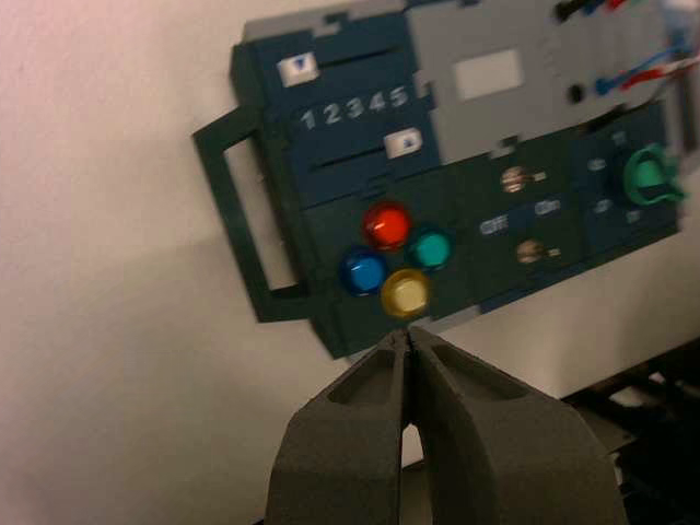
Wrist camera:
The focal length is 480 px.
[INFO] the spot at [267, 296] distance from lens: 303mm.
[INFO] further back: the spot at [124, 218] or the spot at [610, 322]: The spot at [610, 322].
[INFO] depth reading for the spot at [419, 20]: 303mm.
